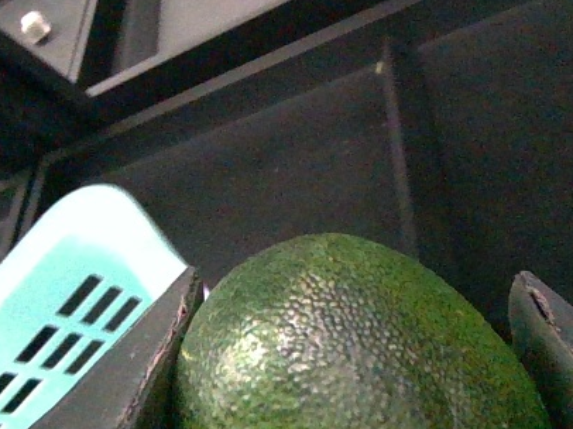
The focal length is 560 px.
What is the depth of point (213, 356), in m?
0.074
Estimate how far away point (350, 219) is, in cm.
64.1
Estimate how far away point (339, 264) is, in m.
0.079
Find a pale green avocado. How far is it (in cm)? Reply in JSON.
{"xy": [339, 376], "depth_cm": 6.7}
